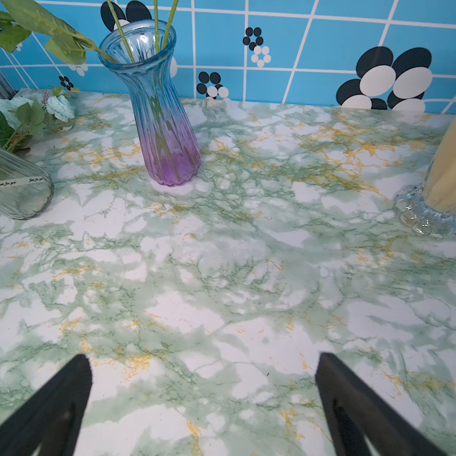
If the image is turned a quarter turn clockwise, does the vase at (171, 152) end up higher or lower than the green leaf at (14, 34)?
lower

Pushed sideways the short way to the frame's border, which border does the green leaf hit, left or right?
left

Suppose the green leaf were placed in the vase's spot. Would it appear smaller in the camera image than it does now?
yes

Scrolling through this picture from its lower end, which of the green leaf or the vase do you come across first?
the vase

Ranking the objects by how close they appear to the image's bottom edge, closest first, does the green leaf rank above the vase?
no

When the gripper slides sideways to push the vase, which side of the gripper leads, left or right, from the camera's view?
left

